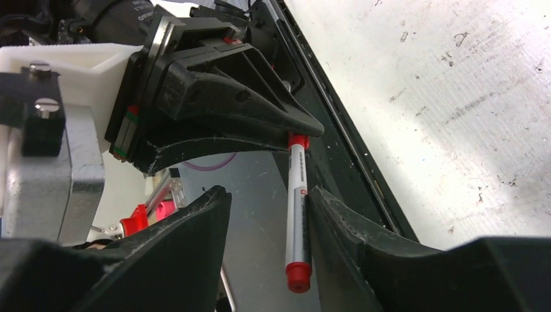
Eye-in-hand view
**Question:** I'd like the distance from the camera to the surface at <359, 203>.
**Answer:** The surface at <359, 203> sits about 14.7 in away.

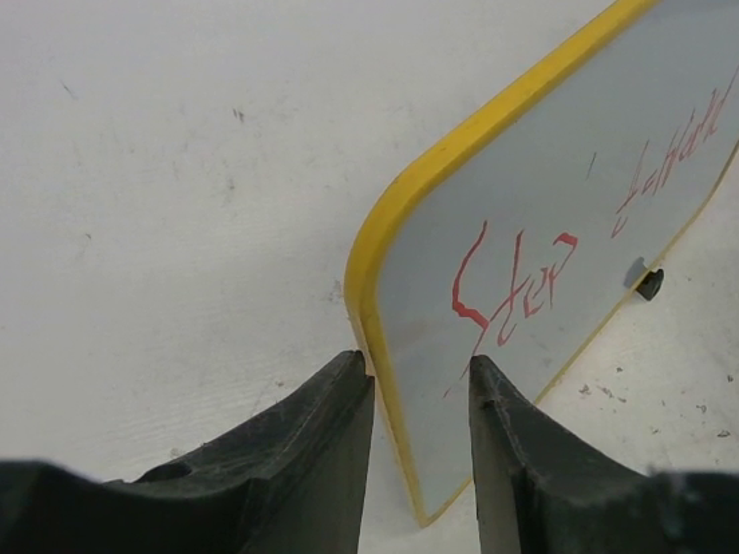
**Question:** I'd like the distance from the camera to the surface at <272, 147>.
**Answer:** The surface at <272, 147> sits about 17.4 in away.

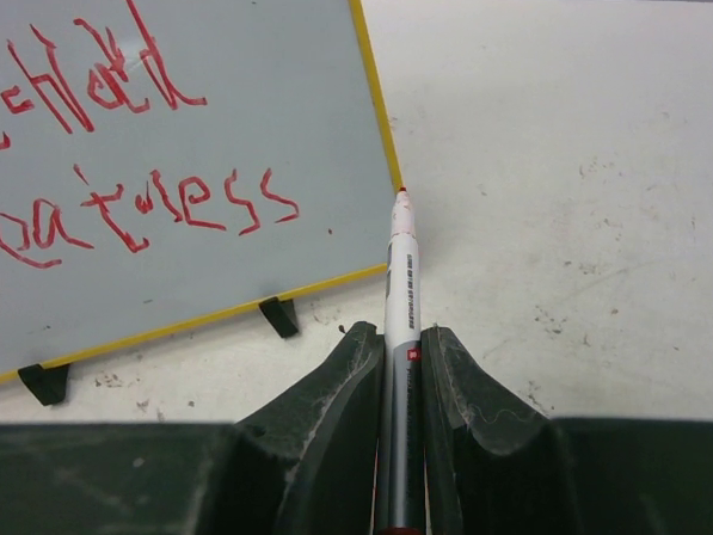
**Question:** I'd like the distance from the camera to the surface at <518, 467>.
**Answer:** The surface at <518, 467> sits about 1.5 in away.

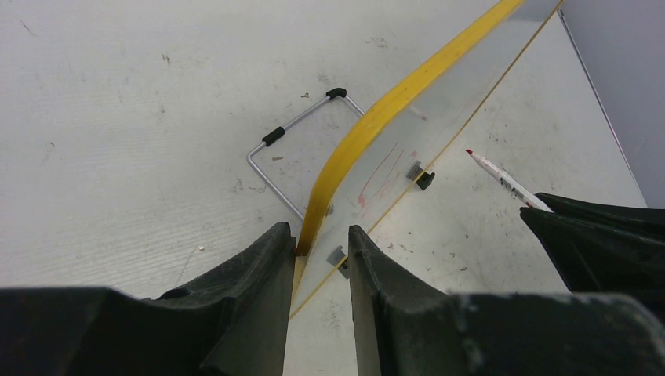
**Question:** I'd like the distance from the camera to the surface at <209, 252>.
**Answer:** The surface at <209, 252> sits about 12.7 in away.

